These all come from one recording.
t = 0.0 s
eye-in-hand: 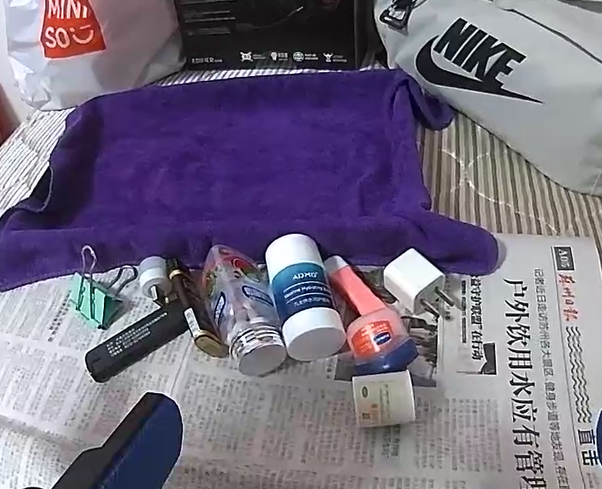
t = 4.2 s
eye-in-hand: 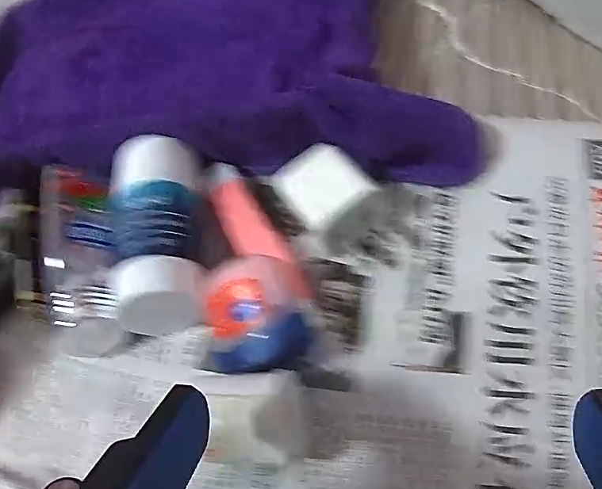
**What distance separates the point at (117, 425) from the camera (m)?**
about 0.17 metres

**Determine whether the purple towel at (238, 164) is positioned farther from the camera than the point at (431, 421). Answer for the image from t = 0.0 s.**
yes

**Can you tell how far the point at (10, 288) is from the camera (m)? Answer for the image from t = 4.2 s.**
about 0.21 metres

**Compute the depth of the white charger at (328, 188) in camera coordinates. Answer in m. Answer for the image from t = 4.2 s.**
about 0.17 metres

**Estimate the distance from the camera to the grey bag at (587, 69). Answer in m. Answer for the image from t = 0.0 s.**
about 0.29 metres

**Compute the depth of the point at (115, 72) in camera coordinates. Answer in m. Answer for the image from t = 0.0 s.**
about 0.52 metres

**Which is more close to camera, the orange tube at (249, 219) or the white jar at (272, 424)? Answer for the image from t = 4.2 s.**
the white jar

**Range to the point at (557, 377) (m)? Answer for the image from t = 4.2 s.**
about 0.14 metres

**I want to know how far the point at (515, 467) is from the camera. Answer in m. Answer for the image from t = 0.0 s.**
about 0.22 metres

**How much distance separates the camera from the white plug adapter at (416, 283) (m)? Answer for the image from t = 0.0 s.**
about 0.29 metres

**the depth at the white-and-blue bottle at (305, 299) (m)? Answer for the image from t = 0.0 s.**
about 0.28 metres

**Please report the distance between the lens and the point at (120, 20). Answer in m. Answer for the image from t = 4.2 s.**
about 0.33 metres

